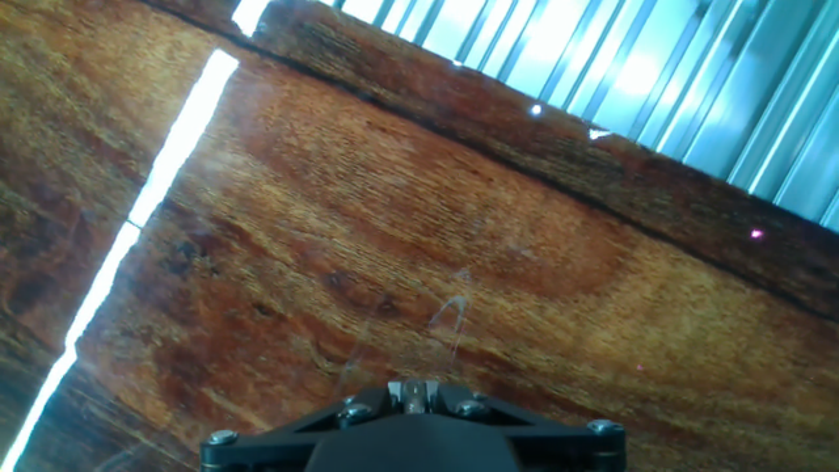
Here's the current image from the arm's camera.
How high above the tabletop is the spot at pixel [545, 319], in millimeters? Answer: 0
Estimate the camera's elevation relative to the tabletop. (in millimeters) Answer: 498
